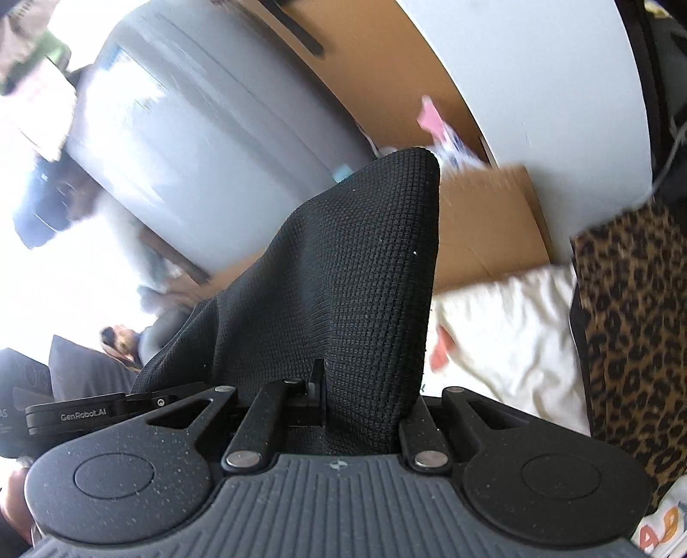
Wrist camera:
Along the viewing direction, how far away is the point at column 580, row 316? Its depth is about 30.7 centimetres.
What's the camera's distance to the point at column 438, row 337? Maybe 47.5 centimetres.
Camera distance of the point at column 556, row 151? Around 28.6 centimetres.
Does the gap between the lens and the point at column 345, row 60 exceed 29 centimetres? Yes.
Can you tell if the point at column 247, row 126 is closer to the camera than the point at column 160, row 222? Yes.
